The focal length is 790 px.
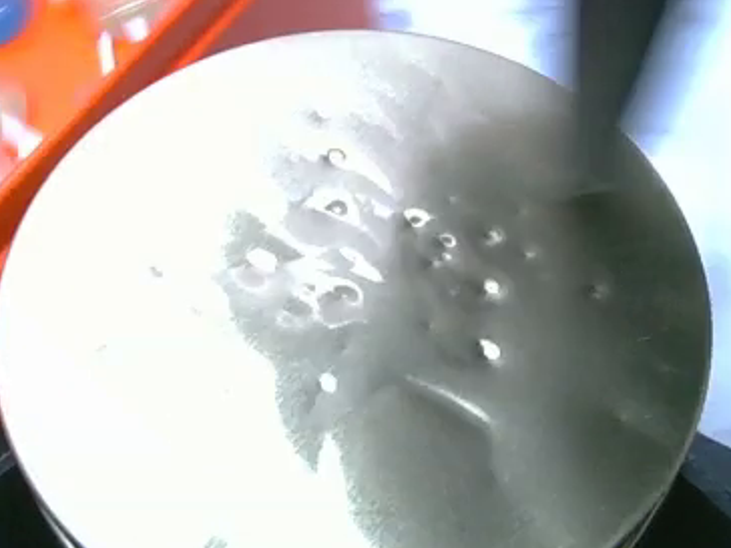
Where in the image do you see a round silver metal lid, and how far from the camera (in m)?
(356, 326), 0.085 m

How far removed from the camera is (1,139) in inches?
7.28

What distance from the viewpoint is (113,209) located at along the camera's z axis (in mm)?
93

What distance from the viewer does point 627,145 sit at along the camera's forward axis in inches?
3.81

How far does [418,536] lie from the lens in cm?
7.3

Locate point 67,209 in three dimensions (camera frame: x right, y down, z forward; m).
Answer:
(-0.034, -0.007, 0.093)

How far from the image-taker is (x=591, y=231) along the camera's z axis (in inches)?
3.56

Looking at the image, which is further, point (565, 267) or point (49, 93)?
point (49, 93)

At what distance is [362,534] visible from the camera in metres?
0.073

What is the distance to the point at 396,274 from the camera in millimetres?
88

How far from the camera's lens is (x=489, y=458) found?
7.7 cm

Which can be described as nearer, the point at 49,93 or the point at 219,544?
the point at 219,544

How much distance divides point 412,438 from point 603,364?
22mm

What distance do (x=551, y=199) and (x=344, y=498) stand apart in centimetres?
4.3

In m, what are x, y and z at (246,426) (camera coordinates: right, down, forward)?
(-0.012, 0.015, 0.079)
